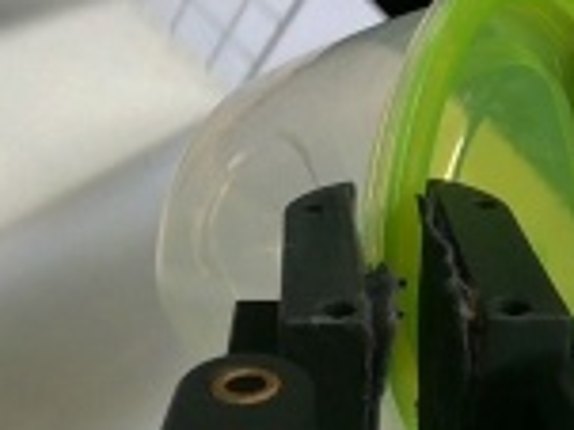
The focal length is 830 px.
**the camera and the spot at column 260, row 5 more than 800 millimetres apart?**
no

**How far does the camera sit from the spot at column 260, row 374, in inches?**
Somewhere near 2.8 inches.

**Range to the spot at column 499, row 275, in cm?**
Its depth is about 8.3 centimetres.

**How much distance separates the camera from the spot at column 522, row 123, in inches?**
Approximately 6.9 inches.

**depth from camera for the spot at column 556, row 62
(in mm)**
Its depth is about 171 millimetres.

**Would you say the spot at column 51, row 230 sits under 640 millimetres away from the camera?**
yes

